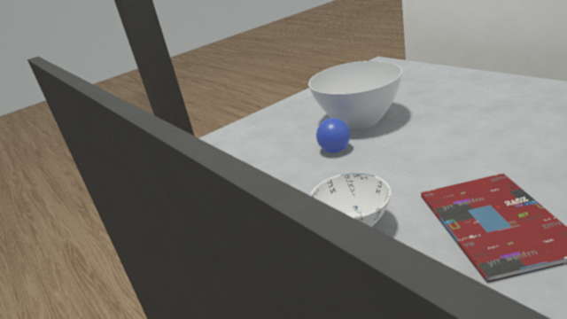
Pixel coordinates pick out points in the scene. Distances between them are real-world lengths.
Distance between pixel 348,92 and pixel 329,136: 22.8 centimetres
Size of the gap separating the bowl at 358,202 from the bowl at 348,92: 22.1 centimetres
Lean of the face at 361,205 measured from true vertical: 38 degrees
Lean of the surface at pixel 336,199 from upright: 33 degrees
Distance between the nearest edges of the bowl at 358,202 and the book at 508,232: 7.0 centimetres
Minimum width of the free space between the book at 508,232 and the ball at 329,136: 20.0 centimetres
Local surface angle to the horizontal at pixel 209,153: 0 degrees
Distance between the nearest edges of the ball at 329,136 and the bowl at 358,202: 15.7 centimetres
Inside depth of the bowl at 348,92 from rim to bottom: 10.0 centimetres
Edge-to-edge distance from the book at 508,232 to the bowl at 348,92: 24.3 centimetres
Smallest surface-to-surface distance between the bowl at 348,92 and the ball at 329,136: 2.5 centimetres
